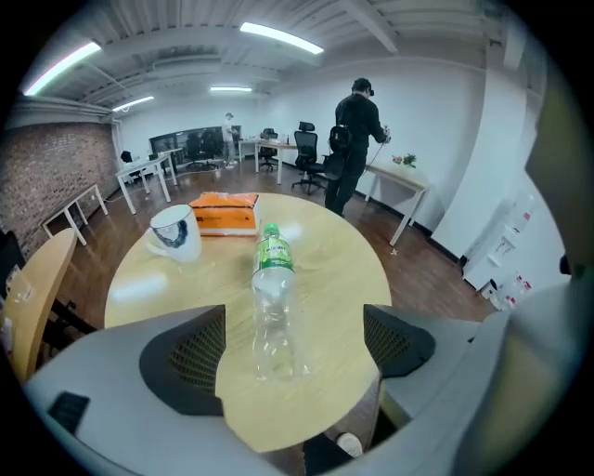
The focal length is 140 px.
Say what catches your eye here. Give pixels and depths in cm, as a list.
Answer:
- bench [342, 250]: 28.6 cm
- mug [174, 232]: 17.0 cm
- orange box [224, 213]: 24.1 cm
- bottle [271, 306]: 18.1 cm

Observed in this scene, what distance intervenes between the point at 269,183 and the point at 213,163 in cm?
288.7

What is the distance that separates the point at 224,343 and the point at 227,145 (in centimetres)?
525.1

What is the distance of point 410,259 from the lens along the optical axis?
1.313m

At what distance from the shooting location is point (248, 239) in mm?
285

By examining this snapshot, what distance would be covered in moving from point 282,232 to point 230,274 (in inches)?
5.71

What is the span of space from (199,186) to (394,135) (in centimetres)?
364.8

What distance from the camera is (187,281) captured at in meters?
0.191

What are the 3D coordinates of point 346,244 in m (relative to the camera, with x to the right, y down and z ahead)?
(0.111, 0.019, 0.303)

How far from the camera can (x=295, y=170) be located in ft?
12.195

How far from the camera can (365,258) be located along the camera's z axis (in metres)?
0.270

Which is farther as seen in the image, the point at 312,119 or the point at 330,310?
the point at 312,119

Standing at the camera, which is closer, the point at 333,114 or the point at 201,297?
the point at 201,297

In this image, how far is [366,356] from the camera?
5.16 inches

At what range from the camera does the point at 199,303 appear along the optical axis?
0.167 meters

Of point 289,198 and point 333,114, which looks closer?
point 289,198

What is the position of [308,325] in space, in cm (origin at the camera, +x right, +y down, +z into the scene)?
(1.5, 11.8, 16.4)

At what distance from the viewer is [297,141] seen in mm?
2158
